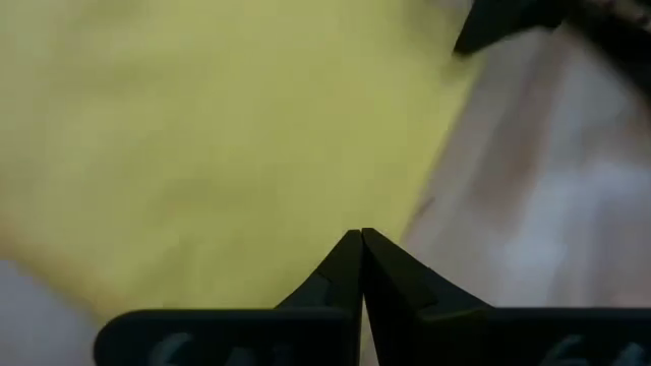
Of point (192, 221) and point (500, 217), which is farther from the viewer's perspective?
point (500, 217)

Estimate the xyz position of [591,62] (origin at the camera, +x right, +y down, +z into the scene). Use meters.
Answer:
(0.305, -0.144, 0.377)

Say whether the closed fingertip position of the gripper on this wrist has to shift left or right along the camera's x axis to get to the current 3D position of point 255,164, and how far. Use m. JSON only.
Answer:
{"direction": "left", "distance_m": 0.040}

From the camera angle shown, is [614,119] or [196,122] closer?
[196,122]

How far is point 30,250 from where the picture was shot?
0.298 feet

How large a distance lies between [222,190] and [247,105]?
0.044 metres

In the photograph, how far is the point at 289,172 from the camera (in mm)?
139

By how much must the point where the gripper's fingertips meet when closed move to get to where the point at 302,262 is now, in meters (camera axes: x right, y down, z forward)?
(-0.020, 0.010, 0.017)

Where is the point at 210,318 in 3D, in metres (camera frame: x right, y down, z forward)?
(-0.013, 0.014, 0.035)

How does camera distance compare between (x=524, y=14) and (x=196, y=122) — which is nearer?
(x=196, y=122)

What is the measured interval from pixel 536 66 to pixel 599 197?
13.4cm

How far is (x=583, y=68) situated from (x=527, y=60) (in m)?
0.109

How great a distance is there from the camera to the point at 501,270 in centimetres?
17.2

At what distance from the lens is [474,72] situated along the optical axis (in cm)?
24.9

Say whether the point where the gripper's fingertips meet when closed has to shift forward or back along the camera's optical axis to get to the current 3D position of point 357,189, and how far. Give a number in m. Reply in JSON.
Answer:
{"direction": "forward", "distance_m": 0.043}

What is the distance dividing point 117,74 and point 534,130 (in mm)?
270

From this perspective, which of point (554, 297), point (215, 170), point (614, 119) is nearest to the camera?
point (215, 170)

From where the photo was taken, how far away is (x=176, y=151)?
0.122m

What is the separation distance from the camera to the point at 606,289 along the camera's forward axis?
0.204m

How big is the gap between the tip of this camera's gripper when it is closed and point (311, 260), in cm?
2.7

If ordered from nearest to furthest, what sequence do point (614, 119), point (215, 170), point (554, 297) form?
point (215, 170), point (554, 297), point (614, 119)

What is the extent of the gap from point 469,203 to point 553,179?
97 millimetres

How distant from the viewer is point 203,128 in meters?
0.132

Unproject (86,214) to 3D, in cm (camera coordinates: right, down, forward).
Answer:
(-7.5, 0.9, 10.1)

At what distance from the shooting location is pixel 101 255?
0.098 meters

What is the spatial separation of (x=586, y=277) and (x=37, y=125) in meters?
0.280

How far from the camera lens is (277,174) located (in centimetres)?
13.7
